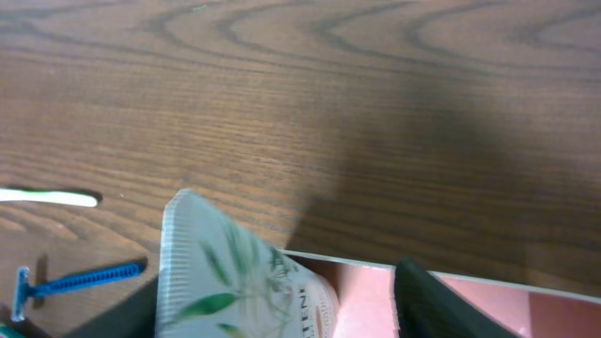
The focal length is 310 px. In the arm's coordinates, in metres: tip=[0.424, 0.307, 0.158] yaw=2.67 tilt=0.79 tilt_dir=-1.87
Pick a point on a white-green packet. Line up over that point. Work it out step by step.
White-green packet: at (238, 292)
Spot straight below the gripper: (331, 278)
Error right in the image ≈ -0.012 m
Error up in the image ≈ -0.003 m
Image right, in the arm's axes = (cos(yaw), sin(yaw)) = (cos(2.67), sin(2.67)) = (-0.891, 0.454)
Image up, in the arm's axes = (-sin(yaw), cos(yaw)) = (-0.454, -0.891)
Move = error right × image right + error up × image up = -0.012 × (-0.891, 0.454) + (-0.003) × (-0.454, -0.891) = (0.012, -0.003) m
New position = tip + move = (0.424, 0.307) + (0.012, -0.003) = (0.436, 0.304) m
Distance to move = √(0.012² + (-0.003)²) = 0.012 m
Lined up already (within 0.02 m)? 0.012 < 0.02, so yes
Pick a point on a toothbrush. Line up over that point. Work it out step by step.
Toothbrush: at (49, 196)
Spot straight below the gripper: (331, 278)
Error right in the image ≈ -0.280 m
Error up in the image ≈ 0.074 m
Image right, in the arm's axes = (cos(yaw), sin(yaw)) = (cos(2.67), sin(2.67)) = (-0.891, 0.454)
Image up, in the arm's axes = (-sin(yaw), cos(yaw)) = (-0.454, -0.891)
Move = error right × image right + error up × image up = -0.280 × (-0.891, 0.454) + 0.074 × (-0.454, -0.891) = (0.216, -0.193) m
New position = tip + move = (0.424, 0.307) + (0.216, -0.193) = (0.640, 0.114) m
Distance to move = √(0.216² + (-0.193)²) = 0.290 m
Lined up already (within 0.02 m)? 0.290 ≥ 0.02, so no
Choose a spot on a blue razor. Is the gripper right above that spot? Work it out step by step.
Blue razor: at (68, 284)
Spot straight below the gripper: (331, 278)
Error right in the image ≈ -0.235 m
Error up in the image ≈ -0.008 m
Image right, in the arm's axes = (cos(yaw), sin(yaw)) = (cos(2.67), sin(2.67)) = (-0.891, 0.454)
Image up, in the arm's axes = (-sin(yaw), cos(yaw)) = (-0.454, -0.891)
Move = error right × image right + error up × image up = -0.235 × (-0.891, 0.454) + (-0.008) × (-0.454, -0.891) = (0.213, -0.100) m
New position = tip + move = (0.424, 0.307) + (0.213, -0.100) = (0.637, 0.207) m
Distance to move = √(0.213² + (-0.100)²) = 0.235 m
Lined up (within 0.02 m)? 0.235 ≥ 0.02, so no
